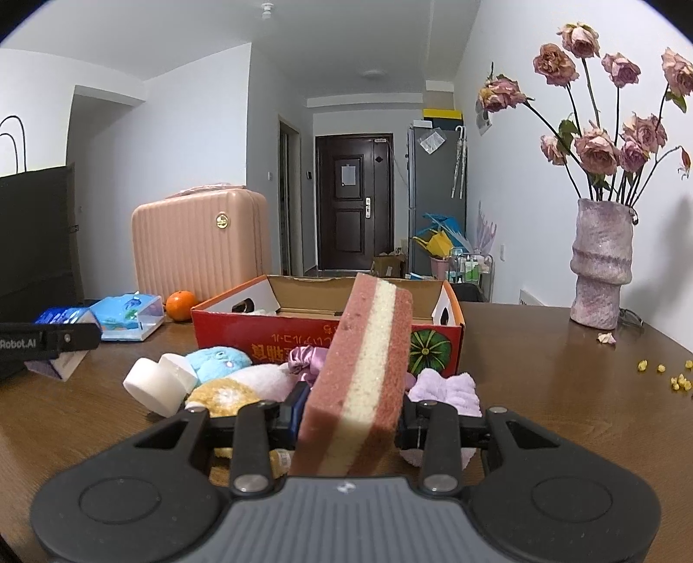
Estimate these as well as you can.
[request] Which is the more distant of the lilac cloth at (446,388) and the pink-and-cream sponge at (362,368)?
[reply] The lilac cloth.
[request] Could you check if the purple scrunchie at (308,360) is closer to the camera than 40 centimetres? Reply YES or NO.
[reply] YES.
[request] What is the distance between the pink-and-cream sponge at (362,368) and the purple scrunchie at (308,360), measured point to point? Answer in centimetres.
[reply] 17.5 centimetres.
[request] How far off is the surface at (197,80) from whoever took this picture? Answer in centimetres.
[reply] 235.5 centimetres.
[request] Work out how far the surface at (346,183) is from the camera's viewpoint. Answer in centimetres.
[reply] 461.9 centimetres.
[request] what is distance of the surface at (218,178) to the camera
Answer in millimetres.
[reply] 2654 millimetres.
